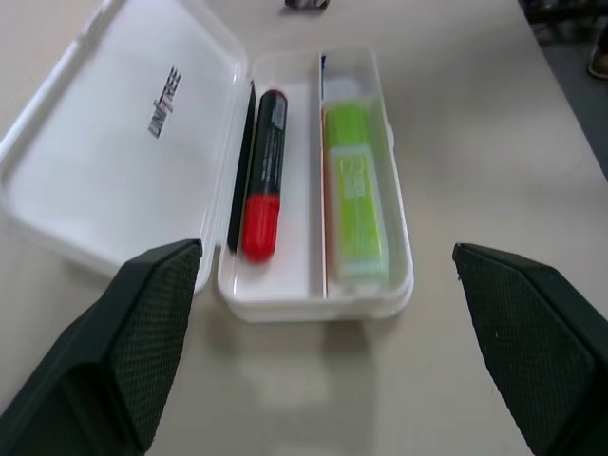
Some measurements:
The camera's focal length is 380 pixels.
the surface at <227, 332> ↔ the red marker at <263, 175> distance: 3.1 in
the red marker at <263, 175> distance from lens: 7.5 in
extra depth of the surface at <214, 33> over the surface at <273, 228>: 2.3 in
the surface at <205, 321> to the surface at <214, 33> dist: 7.1 in
